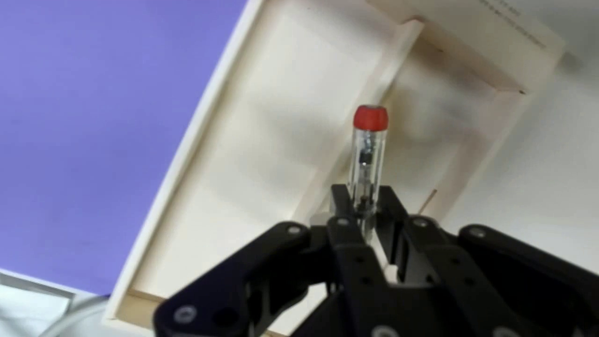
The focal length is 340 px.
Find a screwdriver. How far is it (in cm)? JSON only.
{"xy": [367, 155], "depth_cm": 15.1}
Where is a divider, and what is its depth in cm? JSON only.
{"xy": [397, 59], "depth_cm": 22.2}
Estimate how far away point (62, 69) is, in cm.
19.7
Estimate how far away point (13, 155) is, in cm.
20.7
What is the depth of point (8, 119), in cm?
20.1
